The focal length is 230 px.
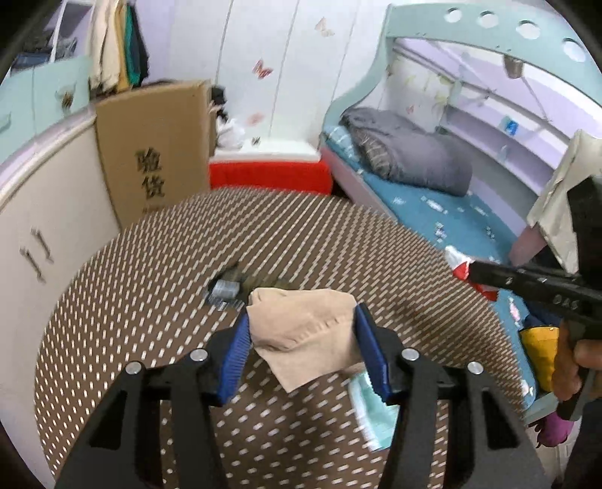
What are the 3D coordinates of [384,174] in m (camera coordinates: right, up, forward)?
(0.440, 0.412, 1.144)

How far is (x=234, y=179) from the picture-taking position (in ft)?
4.044

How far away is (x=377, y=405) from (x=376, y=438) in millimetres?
29

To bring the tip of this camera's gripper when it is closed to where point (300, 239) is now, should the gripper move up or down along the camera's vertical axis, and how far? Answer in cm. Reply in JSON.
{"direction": "up", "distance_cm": 4.9}

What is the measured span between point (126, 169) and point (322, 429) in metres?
0.993

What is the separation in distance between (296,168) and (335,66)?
81.1 centimetres

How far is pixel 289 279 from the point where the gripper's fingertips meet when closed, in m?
0.104

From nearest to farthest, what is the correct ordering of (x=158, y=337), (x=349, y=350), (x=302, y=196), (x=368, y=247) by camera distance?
1. (x=349, y=350)
2. (x=158, y=337)
3. (x=368, y=247)
4. (x=302, y=196)

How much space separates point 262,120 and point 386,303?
150.7 centimetres

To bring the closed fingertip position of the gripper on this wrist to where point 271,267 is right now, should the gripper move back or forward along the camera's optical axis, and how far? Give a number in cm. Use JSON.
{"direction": "forward", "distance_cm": 11.0}

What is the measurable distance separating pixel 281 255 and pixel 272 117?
144.4cm

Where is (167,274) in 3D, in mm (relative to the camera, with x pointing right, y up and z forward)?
(-137, -24, 205)

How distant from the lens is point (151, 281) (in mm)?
196

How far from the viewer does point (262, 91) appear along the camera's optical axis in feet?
3.975

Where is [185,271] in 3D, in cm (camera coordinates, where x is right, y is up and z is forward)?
(-11.9, -2.0, 21.4)

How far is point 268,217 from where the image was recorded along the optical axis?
302 millimetres

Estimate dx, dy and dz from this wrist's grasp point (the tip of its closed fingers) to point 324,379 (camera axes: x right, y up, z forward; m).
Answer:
(0.018, -0.068, 0.035)

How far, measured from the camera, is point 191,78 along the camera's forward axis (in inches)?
38.74

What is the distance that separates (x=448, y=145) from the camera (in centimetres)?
120.9

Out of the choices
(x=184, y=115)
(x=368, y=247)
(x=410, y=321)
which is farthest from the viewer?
(x=184, y=115)

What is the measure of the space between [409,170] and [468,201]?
0.656 metres

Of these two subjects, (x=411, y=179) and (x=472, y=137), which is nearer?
(x=411, y=179)

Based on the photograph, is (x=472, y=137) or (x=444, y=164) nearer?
(x=444, y=164)

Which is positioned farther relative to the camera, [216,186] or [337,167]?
[337,167]

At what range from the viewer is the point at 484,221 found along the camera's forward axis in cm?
117.2

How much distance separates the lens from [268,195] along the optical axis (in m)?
0.338

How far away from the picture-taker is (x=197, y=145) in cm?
73.7
